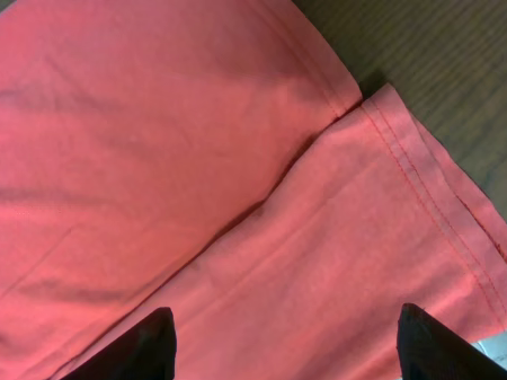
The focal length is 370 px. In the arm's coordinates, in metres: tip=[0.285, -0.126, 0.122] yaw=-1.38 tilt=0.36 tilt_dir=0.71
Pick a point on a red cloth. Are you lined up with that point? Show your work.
Red cloth: pixel (125, 118)
Spot straight below the gripper: (325, 233)
Offset right in the image ≈ -0.132 m
Offset up in the image ≈ 0.071 m
Image right, in the arm's axes = (cos(yaw), sin(yaw)) = (cos(-1.38), sin(-1.38)) = (0.190, -0.982)
Image up, in the arm's axes = (-sin(yaw), cos(yaw)) = (0.982, 0.190)
Move = offset right · image right + offset up · image up = -0.132 · (0.190, -0.982) + 0.071 · (0.982, 0.190) = (0.045, 0.143) m
New position = tip + move = (0.285, -0.126) + (0.045, 0.143) = (0.330, 0.017) m
Length of the move = √(0.045² + 0.143²) = 0.150 m
Lined up (within 0.02 m)? 0.150 ≥ 0.02, so no
